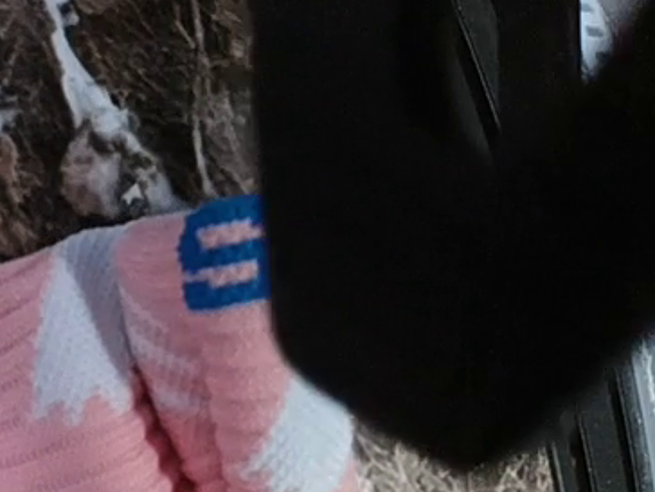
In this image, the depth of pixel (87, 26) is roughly 0.100m.
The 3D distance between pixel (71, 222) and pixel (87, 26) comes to 0.036m.
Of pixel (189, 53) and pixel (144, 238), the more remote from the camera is pixel (189, 53).
